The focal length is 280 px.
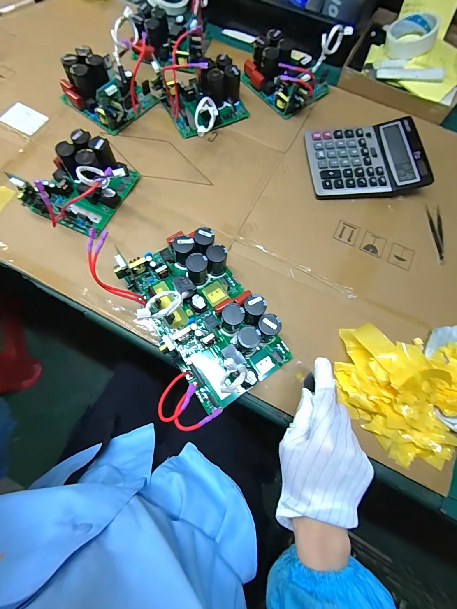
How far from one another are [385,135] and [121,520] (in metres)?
0.68

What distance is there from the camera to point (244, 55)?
0.58 meters

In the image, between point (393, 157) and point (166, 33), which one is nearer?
point (393, 157)

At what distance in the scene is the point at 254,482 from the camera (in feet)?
1.61

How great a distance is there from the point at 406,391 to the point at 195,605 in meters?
0.29

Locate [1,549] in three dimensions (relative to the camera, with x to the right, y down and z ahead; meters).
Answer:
(-0.167, 0.180, 0.206)

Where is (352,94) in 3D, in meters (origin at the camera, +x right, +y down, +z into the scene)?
(0.247, -0.420, 0.572)

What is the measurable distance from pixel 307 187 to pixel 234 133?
183mm

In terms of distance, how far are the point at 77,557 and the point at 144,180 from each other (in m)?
0.49

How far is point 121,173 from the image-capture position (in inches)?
14.62

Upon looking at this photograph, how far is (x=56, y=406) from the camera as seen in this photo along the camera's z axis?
3.347ft

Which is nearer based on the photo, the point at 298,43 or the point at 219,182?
the point at 219,182

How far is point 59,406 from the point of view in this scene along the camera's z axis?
3.347ft

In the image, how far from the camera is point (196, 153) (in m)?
0.51

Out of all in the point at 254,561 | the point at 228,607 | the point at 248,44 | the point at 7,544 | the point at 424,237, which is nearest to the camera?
the point at 7,544

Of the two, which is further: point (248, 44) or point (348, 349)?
point (248, 44)

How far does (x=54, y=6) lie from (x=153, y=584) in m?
0.99

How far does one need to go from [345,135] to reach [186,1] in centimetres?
50.8

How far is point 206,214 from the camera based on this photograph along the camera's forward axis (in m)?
0.46

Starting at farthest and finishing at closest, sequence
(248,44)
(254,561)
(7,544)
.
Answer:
(248,44) → (254,561) → (7,544)

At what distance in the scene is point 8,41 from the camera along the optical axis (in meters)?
0.57

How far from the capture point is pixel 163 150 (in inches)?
20.14

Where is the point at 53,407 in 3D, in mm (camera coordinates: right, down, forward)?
(-632, 371, 1018)
